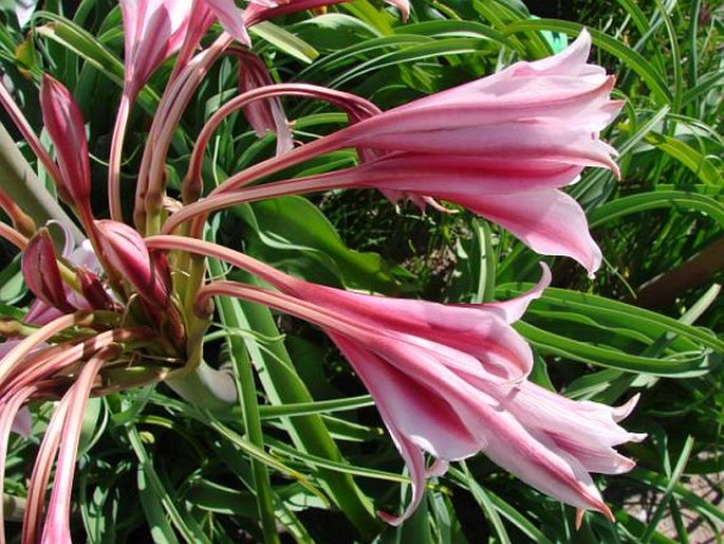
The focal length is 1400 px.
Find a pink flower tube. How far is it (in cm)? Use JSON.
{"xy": [475, 152], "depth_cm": 48.6}
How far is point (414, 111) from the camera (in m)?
0.49
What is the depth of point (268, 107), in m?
0.67
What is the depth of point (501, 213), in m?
0.51
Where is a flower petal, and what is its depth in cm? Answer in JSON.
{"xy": [542, 223], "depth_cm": 50.4}
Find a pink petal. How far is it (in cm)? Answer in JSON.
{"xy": [437, 329], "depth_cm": 48.6}
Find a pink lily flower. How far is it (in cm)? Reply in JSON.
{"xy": [446, 380], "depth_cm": 47.2}
